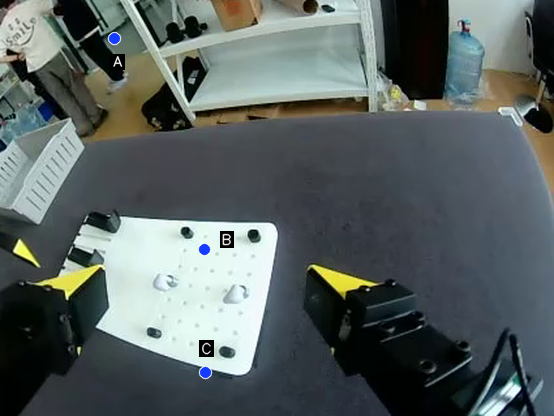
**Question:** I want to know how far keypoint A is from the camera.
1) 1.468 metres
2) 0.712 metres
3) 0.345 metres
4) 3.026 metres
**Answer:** 4)

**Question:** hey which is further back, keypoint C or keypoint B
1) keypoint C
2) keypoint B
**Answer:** 2)

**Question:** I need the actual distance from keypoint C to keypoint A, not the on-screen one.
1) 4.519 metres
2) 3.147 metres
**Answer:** 1)

